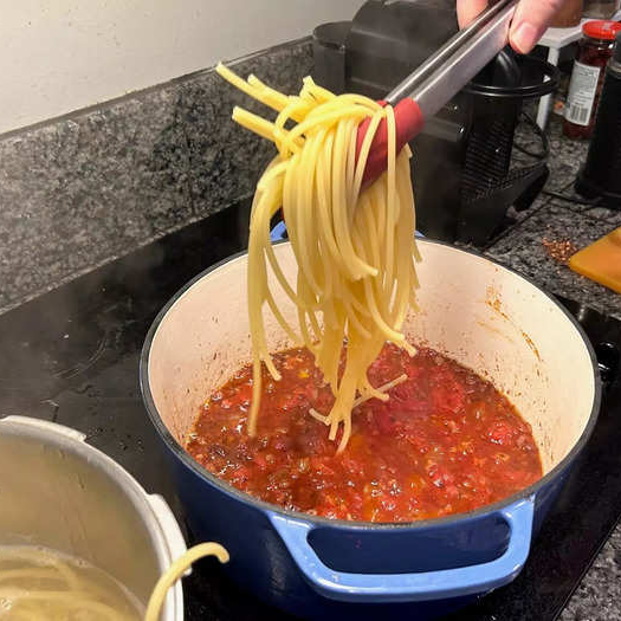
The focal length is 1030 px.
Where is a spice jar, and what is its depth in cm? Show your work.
Location: (589, 76)
Endpoints: (573, 137), (603, 20)
Apparent span = √((603 - 573)² + (137 - 20)²) = 121 px
Actual span ≈ 14.0 cm
Depth = focal length · actual span / apparent span = 1030 · 14.0 / 121 = 119.2 cm
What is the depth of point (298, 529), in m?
0.652
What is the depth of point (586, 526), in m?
0.787
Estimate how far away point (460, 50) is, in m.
0.754
